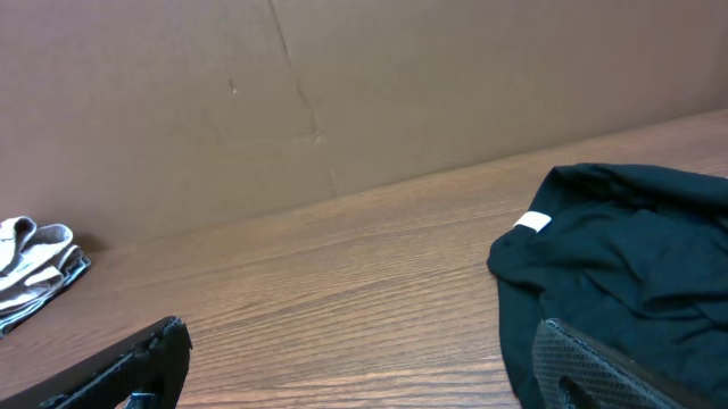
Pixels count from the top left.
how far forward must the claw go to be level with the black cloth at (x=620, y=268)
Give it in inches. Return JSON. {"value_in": 6.7}
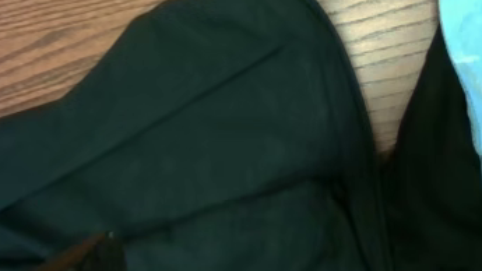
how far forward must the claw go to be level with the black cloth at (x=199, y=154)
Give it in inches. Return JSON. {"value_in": 7.3}
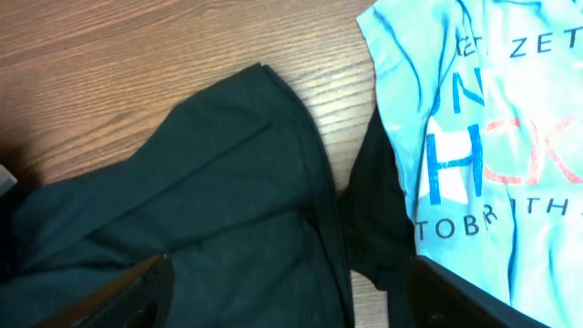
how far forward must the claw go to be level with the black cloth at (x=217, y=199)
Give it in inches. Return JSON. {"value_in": 7.5}
